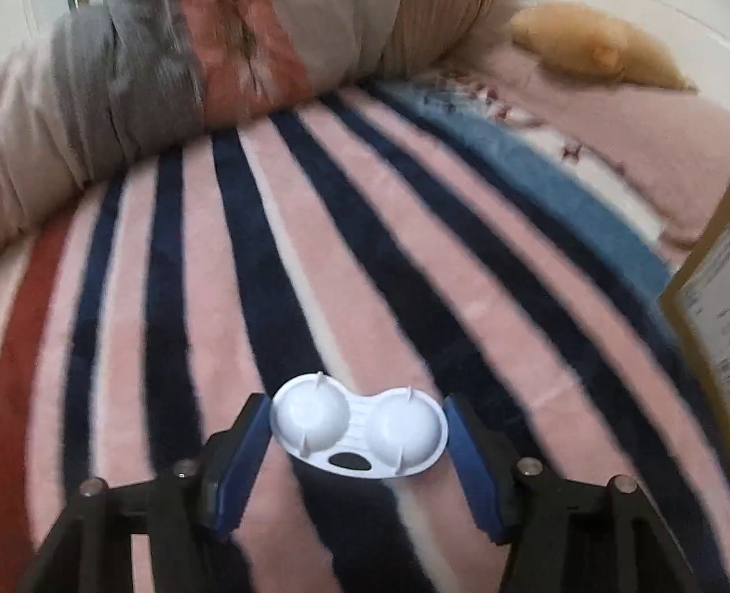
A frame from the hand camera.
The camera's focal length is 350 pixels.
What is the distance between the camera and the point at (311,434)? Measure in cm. Approx. 11.3 cm.
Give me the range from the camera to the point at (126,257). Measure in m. Approx. 0.226 m.
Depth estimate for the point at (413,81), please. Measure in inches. Approx. 17.1 in.
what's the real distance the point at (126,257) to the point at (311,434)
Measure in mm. Approx. 218 mm.
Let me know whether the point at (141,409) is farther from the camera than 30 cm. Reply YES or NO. NO.
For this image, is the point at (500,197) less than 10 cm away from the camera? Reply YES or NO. NO.
